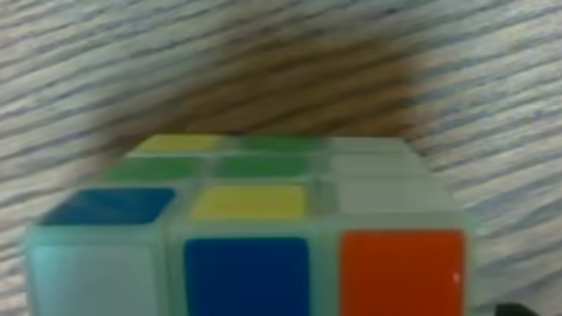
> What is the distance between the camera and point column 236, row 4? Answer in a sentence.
In camera coordinates, point column 236, row 4 has a depth of 11.6 cm.
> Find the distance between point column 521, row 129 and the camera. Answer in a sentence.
The range from the camera to point column 521, row 129 is 11.8 cm.
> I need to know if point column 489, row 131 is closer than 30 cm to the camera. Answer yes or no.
Yes.
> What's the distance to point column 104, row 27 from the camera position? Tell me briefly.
Point column 104, row 27 is at a depth of 11.8 cm.
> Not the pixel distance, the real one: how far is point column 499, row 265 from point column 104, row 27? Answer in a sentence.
The estimated distance from point column 104, row 27 to point column 499, row 265 is 10.4 cm.
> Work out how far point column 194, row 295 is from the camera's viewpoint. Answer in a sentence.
The photo places point column 194, row 295 at a depth of 6.6 cm.
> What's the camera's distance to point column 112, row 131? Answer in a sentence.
In camera coordinates, point column 112, row 131 has a depth of 12.3 cm.
